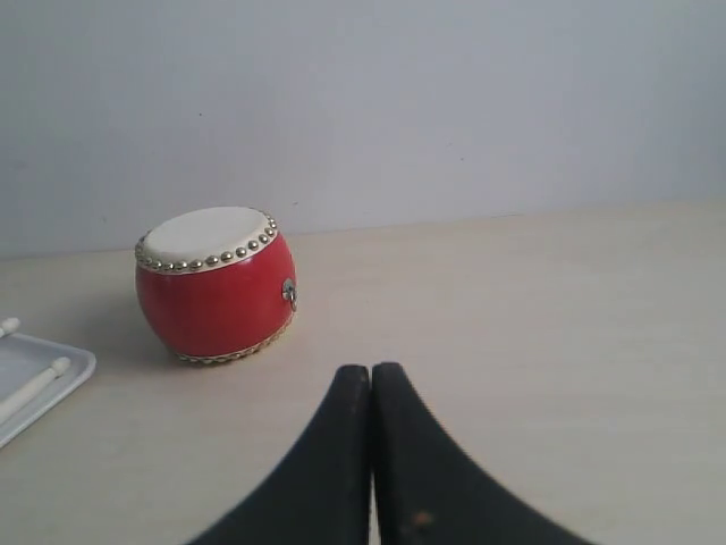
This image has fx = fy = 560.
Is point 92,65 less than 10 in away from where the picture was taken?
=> No
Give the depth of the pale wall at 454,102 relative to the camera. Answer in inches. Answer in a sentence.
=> The estimated depth of the pale wall at 454,102 from the camera is 25.6 in.
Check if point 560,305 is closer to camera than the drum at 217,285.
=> No
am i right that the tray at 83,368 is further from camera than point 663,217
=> No
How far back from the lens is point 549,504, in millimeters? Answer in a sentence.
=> In this image, the depth of point 549,504 is roughly 336 mm.
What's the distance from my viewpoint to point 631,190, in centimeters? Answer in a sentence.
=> Relative to the camera, point 631,190 sits at a depth of 69.2 cm.
